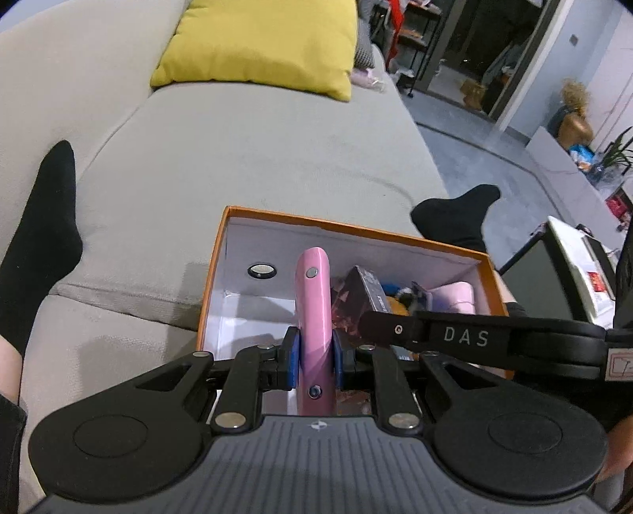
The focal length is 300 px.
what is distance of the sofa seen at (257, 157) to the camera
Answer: 15.1 inches
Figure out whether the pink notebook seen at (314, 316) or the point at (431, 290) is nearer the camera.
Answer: The pink notebook seen at (314, 316)
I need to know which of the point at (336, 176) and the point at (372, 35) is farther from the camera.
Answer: The point at (372, 35)
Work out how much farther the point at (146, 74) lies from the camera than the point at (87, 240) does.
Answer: 7.3 inches
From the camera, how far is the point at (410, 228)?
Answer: 15.3 inches
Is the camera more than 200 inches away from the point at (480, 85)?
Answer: No
